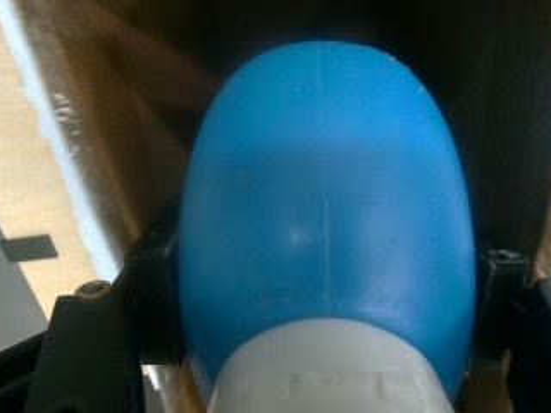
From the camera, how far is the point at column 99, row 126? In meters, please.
0.08 meters

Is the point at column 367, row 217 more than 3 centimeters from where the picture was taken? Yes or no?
yes

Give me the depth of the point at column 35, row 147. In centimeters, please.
26 centimeters

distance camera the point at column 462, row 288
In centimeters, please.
7 centimeters

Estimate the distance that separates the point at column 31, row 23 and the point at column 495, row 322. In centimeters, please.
10 centimeters

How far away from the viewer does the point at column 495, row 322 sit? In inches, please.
3 inches

